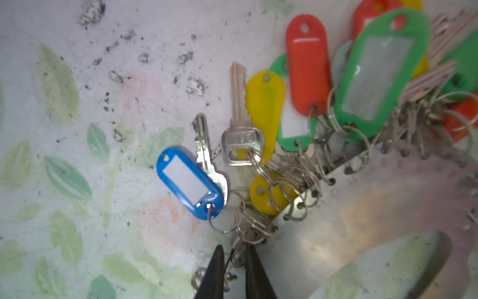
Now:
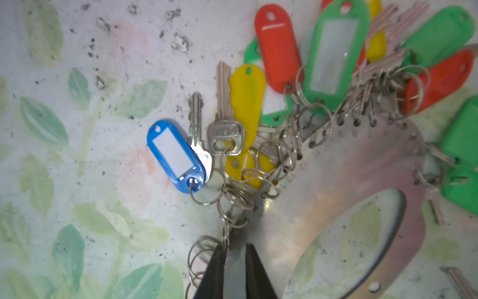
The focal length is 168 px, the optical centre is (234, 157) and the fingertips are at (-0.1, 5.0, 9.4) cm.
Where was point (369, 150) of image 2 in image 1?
[415, 185]
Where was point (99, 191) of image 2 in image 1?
[126, 241]
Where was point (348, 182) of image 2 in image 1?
[385, 217]
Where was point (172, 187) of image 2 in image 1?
[197, 233]
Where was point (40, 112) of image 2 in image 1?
[64, 170]
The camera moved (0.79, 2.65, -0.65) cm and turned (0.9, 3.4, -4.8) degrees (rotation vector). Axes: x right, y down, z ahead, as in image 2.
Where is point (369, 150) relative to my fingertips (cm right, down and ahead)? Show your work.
In image 1: (415, 185)
Lens distortion: small
Corrected for the turn = (415, 185) rotated by (-0.9, -3.4, 4.8) degrees = (392, 200)
Shift in y = 200 - 150 = 50 px
Pixels from centre = 200 - 157 = 43 px
Depth = (focal length * move down - pixels from centre * move ahead) / shift = (168 * 2.65 - 43 * (-0.65)) / 50 = (445.2 - (-27.95)) / 50 = 473.15 / 50 = 9.5 cm
Right of the camera = (x - centre x) * depth / focal length = (369 - 234) * 9.5 / 168 = 7.6 cm
Down from the camera = (y - centre y) * depth / focal length = (150 - 157) * 9.5 / 168 = -0.4 cm
Offset = (right, down, depth) - fingertips = (7.6, -0.4, 9.5) - (-0.1, 5.0, 9.4) = (7.7, -5.4, 0.1) cm
Would closing now pinch that exact spot? no
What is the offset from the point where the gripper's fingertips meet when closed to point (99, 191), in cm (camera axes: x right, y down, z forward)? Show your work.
In image 1: (126, 241)
Lens distortion: small
Corrected for the turn = (126, 241) rotated by (-0.9, -3.4, 4.8) degrees = (103, 238)
Shift in y = 238 - 191 = 47 px
Pixels from centre = 238 - 157 = 81 px
Depth = (focal length * move down - pixels from centre * move ahead) / shift = (168 * 2.65 - 81 * (-0.65)) / 47 = (445.2 - (-52.65)) / 47 = 497.85 / 47 = 10.6 cm
Right of the camera = (x - centre x) * depth / focal length = (99 - 234) * 10.6 / 168 = -8.5 cm
Down from the camera = (y - centre y) * depth / focal length = (191 - 157) * 10.6 / 168 = 2.1 cm
Offset = (right, down, depth) - fingertips = (-8.5, 2.1, 10.6) - (-0.1, 5.0, 9.4) = (-8.4, -2.9, 1.2) cm
Would closing now pinch that exact spot? no
